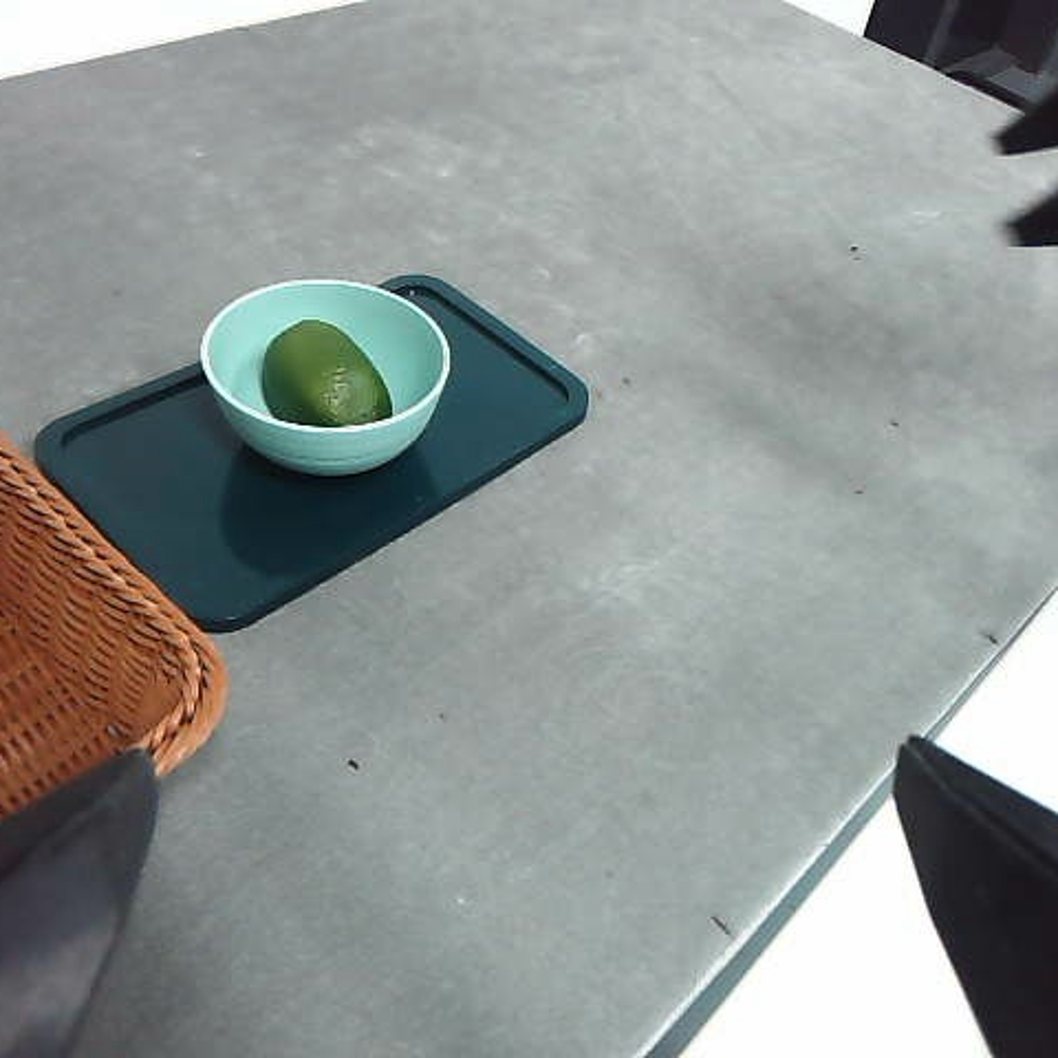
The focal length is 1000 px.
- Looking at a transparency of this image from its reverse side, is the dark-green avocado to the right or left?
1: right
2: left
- 1
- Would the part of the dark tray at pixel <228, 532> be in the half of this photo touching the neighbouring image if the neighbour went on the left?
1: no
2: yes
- 2
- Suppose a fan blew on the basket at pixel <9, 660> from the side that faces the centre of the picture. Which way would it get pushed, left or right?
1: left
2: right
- 1
